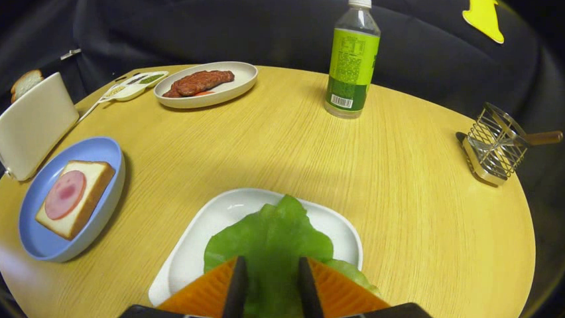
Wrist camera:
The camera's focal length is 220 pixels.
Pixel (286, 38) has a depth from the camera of forty-nine centimetres.
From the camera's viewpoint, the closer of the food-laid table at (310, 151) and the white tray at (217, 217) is the white tray.
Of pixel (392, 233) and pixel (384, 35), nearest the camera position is pixel (392, 233).
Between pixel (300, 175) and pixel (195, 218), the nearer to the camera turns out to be pixel (195, 218).
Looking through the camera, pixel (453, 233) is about sixteen centimetres away.
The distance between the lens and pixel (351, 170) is twenty-three centimetres.
